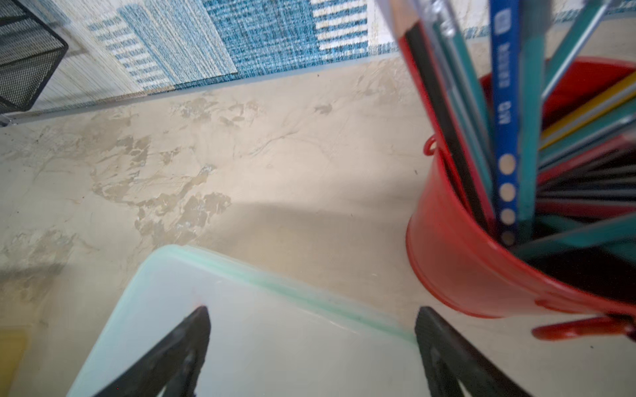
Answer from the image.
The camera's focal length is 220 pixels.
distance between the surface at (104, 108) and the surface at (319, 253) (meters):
0.49
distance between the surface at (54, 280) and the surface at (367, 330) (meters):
0.36
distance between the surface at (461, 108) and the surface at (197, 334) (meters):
0.13
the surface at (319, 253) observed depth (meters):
0.20
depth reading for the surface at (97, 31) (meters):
0.34
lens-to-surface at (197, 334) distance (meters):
0.09
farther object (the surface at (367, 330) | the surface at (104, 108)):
surface at (104, 108)
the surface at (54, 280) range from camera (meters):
0.26
